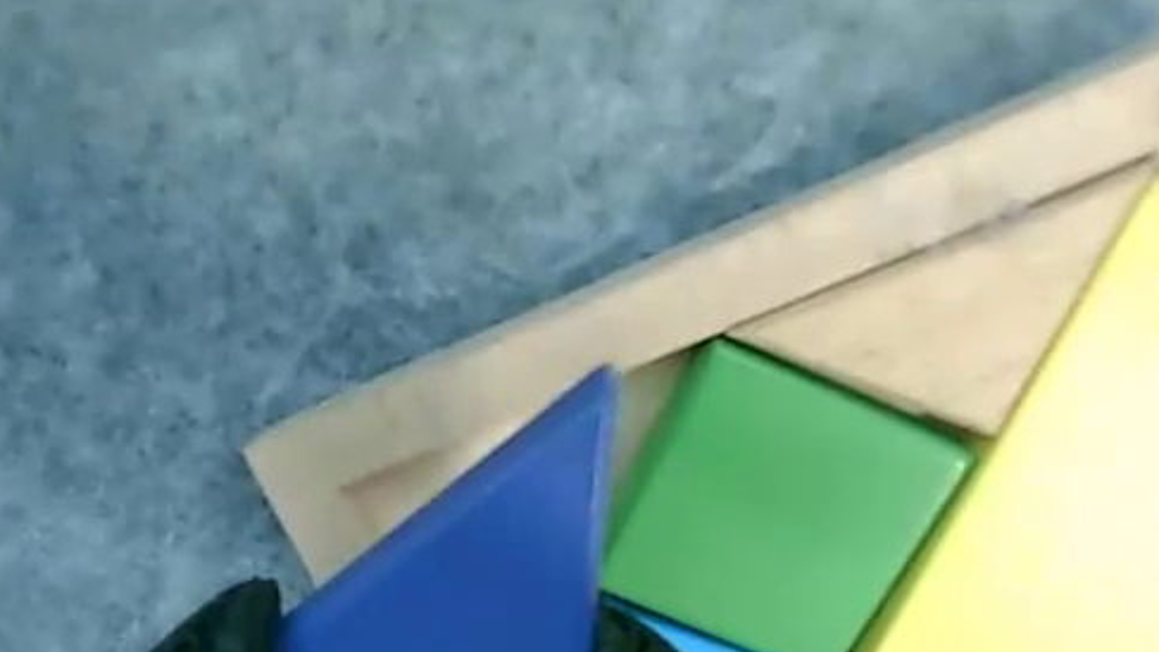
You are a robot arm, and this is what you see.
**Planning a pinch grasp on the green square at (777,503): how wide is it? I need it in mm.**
To grasp the green square at (777,503), the gripper must open about 36 millimetres.

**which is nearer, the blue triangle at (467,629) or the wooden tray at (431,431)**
Looking at the blue triangle at (467,629) and the wooden tray at (431,431), what sits nearer the lens is the blue triangle.

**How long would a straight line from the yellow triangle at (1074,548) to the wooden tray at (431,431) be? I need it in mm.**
From the yellow triangle at (1074,548) to the wooden tray at (431,431) it is 80 millimetres.

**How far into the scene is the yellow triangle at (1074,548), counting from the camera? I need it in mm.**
The z-distance from the camera to the yellow triangle at (1074,548) is 133 millimetres.

